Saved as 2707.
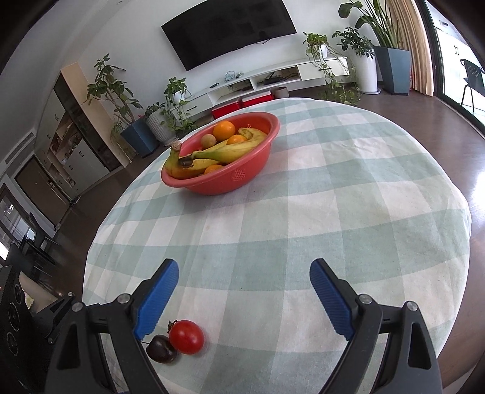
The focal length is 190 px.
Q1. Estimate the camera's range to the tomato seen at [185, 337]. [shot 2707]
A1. 12.1 centimetres

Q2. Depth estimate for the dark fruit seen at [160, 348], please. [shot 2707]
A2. 11.9 centimetres

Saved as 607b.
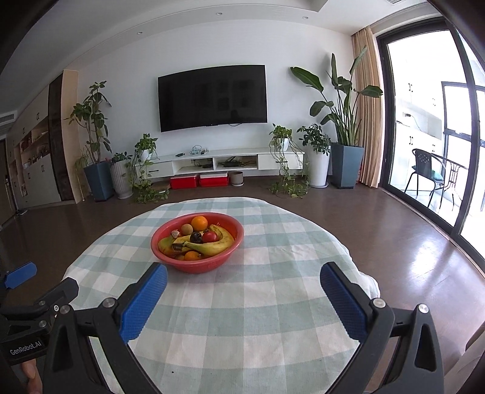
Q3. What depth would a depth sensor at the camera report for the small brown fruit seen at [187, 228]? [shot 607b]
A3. 39.9 centimetres

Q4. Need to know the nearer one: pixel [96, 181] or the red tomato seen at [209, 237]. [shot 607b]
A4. the red tomato seen at [209, 237]

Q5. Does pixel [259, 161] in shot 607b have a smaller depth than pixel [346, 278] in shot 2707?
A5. no

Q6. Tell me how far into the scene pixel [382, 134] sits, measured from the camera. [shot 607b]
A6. 173.3 centimetres

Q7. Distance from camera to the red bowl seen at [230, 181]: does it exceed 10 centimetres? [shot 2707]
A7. yes

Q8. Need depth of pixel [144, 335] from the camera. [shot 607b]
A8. 20.5 centimetres

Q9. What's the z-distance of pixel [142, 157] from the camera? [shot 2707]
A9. 247.9 centimetres

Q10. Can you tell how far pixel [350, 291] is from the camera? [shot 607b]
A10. 7.3 centimetres

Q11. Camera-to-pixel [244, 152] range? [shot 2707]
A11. 20.6 centimetres

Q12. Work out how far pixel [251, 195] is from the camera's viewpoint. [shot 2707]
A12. 23.4 centimetres

